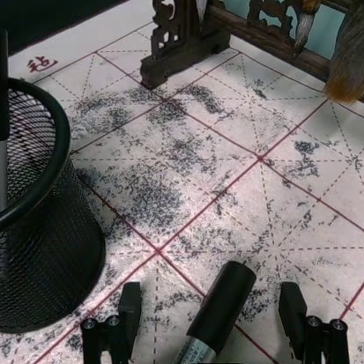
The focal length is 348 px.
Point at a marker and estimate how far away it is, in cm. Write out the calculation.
Position in the image: (213, 318)
Opposite edges: (199, 311), (232, 327)
Size in the image = sqrt((232 - 199)^2 + (327 - 311)^2) = 37 px
True size: about 1.8 cm
Distance from the camera = focal length * true size / size in the image = 348 * 1.8 / 37 = 16.9 cm
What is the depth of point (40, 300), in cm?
16.0
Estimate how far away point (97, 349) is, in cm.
12.6
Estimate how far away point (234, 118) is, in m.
0.278
